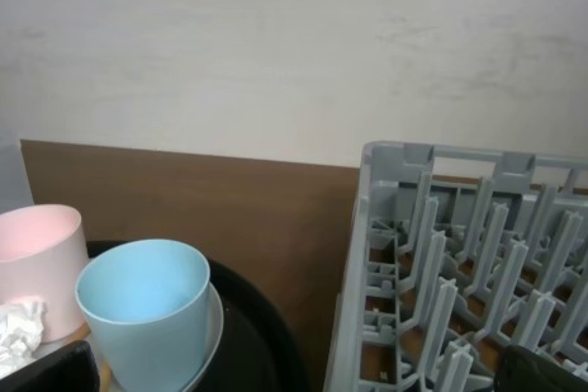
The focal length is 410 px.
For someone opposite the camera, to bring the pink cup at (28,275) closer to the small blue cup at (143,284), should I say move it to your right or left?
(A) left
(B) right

(A) left

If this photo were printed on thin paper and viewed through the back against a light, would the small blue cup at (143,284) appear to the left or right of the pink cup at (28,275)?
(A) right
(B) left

(B) left

